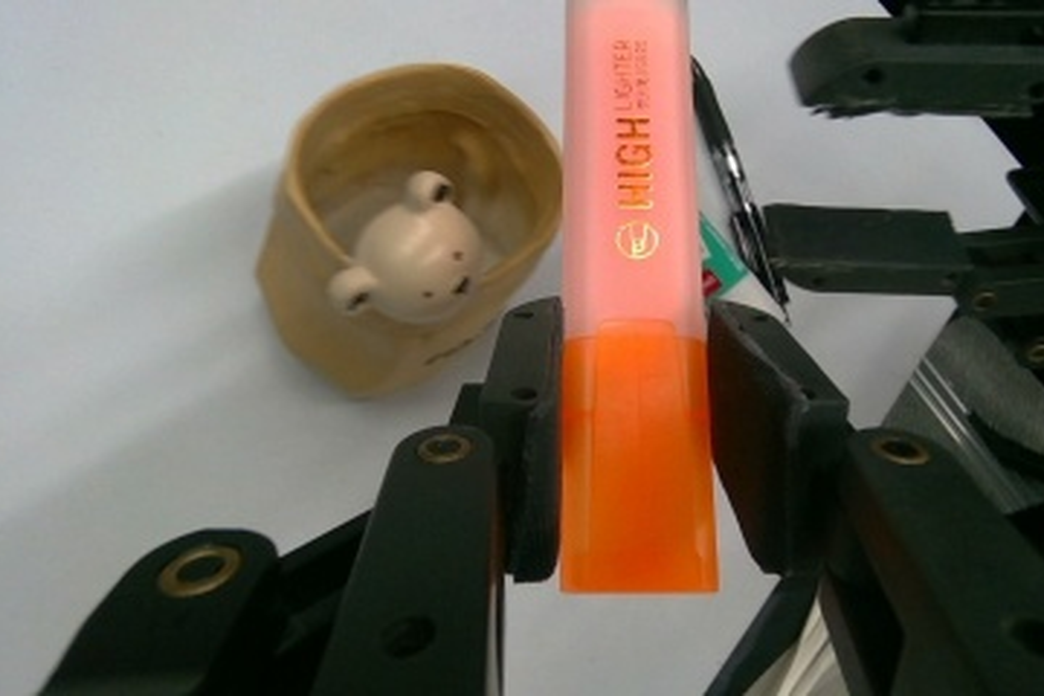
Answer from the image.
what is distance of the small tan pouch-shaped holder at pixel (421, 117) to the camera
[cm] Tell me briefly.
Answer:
The depth is 19.0 cm.
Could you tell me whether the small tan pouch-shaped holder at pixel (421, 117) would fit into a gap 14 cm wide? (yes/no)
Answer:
yes
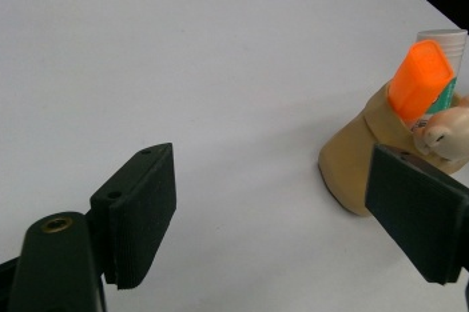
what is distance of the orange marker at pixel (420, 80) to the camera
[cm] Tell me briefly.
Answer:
The depth is 13.6 cm.
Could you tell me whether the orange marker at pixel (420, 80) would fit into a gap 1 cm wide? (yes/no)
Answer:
no
